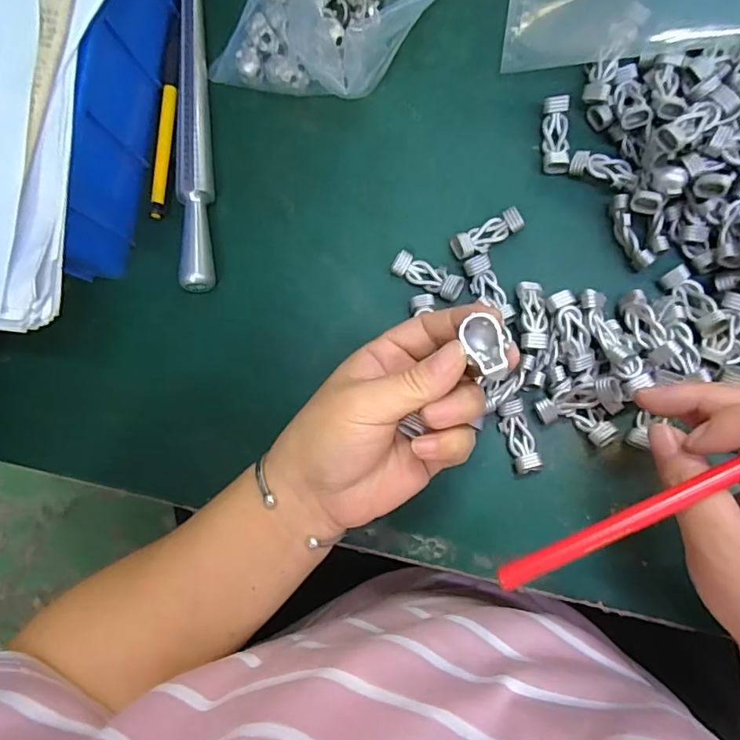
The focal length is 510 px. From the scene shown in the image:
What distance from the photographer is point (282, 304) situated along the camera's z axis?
332mm

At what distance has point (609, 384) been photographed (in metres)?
0.277

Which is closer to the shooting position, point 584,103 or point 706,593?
point 706,593

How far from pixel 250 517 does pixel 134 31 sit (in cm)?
30.4

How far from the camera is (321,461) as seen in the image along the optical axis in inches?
9.07

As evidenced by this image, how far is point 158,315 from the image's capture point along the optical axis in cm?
34.1

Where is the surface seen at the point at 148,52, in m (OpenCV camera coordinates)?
(-0.144, -0.206, 0.334)

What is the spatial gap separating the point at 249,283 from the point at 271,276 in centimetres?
1.6

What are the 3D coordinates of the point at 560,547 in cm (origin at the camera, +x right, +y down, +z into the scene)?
(8.1, 7.6, 21.5)

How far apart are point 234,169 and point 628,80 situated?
0.250 metres

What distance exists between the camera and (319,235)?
337 millimetres

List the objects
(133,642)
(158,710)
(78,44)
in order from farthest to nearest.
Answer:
(78,44)
(133,642)
(158,710)

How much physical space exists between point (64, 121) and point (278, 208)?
127 mm

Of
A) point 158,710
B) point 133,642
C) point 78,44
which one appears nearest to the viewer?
point 158,710

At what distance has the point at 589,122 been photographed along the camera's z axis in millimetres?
321

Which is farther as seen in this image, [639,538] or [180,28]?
[180,28]

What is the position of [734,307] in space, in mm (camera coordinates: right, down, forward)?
(201, -34, 287)

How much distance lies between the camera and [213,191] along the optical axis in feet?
1.111

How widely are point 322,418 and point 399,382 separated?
1.54 inches

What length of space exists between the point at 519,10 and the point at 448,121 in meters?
0.082

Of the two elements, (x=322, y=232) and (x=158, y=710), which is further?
(x=322, y=232)

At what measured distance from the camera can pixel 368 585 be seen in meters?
0.407

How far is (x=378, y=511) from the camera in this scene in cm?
24.7
